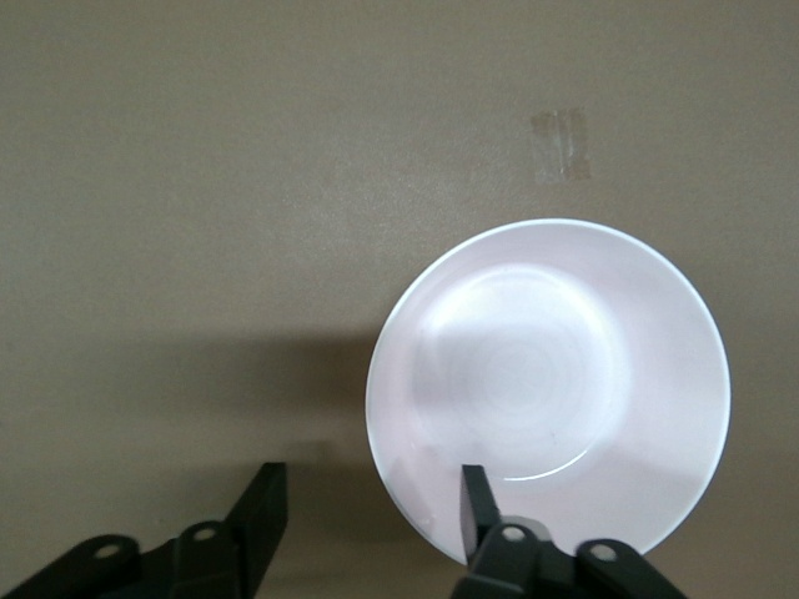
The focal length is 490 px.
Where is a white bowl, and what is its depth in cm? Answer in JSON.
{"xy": [551, 356], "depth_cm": 19.8}
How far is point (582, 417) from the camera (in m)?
0.20
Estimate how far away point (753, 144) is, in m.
0.20
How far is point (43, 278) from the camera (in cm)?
19.1
